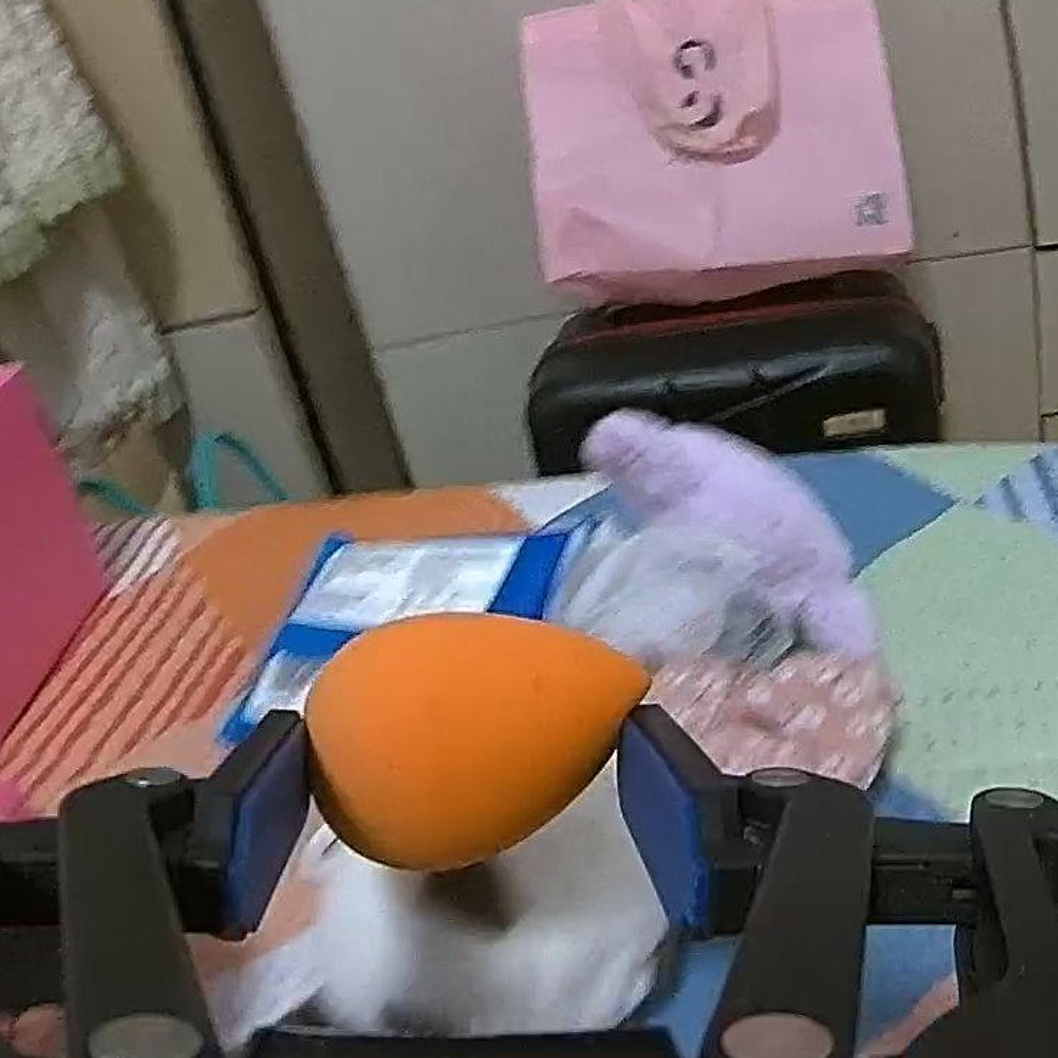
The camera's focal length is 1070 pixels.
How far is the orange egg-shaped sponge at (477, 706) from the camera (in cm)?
14.8
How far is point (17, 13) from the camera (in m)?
1.007
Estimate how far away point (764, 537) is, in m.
0.284
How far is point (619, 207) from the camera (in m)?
0.879
